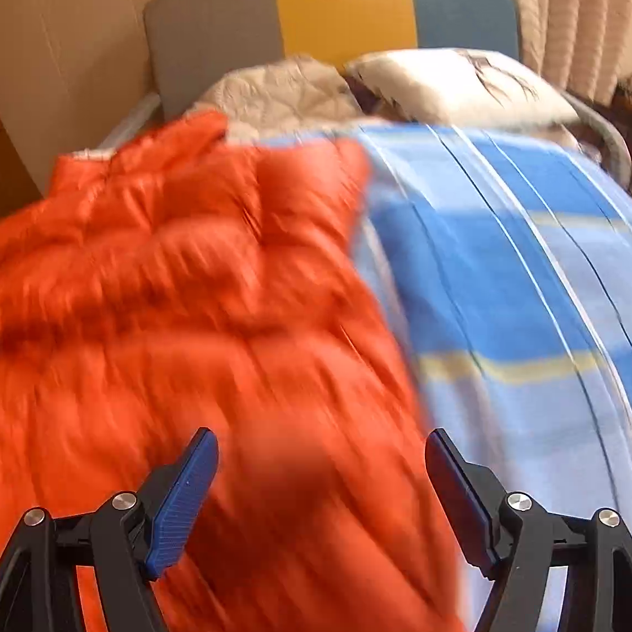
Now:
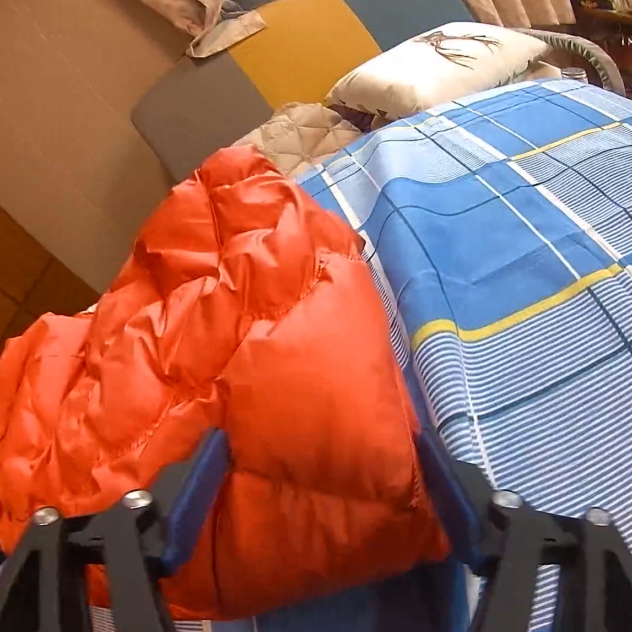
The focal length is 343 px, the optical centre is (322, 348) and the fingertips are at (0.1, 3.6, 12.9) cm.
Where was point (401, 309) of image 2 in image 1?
[415, 329]
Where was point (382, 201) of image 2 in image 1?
[407, 213]
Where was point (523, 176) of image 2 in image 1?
[538, 239]
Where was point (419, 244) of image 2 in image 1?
[438, 270]
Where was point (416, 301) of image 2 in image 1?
[435, 328]
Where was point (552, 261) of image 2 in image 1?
[551, 330]
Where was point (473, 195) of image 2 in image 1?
[493, 239]
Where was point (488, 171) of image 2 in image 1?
[510, 222]
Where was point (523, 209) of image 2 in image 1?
[534, 271]
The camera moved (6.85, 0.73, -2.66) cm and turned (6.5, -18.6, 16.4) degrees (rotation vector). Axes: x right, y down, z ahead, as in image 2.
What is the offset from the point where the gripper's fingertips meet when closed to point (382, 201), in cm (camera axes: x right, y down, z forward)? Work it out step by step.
Match in image 1: (407, 213)
Lens distortion: small
With the camera's turn undone = (407, 213) rotated by (-6.5, 18.6, -16.4) degrees = (489, 206)
Parallax in x = 489 - 382 = 107 px
Pixels from centre = 489 - 322 = 167 px
Depth = (focal length * move right - pixels from centre * move ahead) / parallax = (343 * 6.85 - 167 * (-2.66)) / 107 = (2349.55 - (-444.22)) / 107 = 2793.77 / 107 = 26.1 cm
Right of the camera ≈ 4.9 cm
Down from the camera ≈ -12.1 cm
From the fingertips = (right, down, depth) - fingertips = (4.9, -12.1, 26.1) - (0.1, 3.6, 12.9) = (4.8, -15.7, 13.2) cm
Between the fingers? no
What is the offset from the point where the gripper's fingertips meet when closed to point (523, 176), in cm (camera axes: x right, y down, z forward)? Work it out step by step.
Match in image 1: (538, 239)
Lens distortion: large, but it has little effect on this depth
With the camera's turn undone = (538, 239) rotated by (-6.5, 18.6, -16.4) degrees = (672, 167)
Parallax in x = 672 - 523 = 149 px
Pixels from centre = 672 - 322 = 350 px
Depth = (focal length * move right - pixels from centre * move ahead) / parallax = (343 * 6.85 - 350 * (-2.66)) / 149 = (2349.55 - (-931)) / 149 = 3280.55 / 149 = 22.0 cm
Right of the camera ≈ 16.6 cm
Down from the camera ≈ -14.2 cm
From the fingertips = (right, down, depth) - fingertips = (16.6, -14.2, 22.0) - (0.1, 3.6, 12.9) = (16.5, -17.8, 9.1) cm
Between the fingers? no
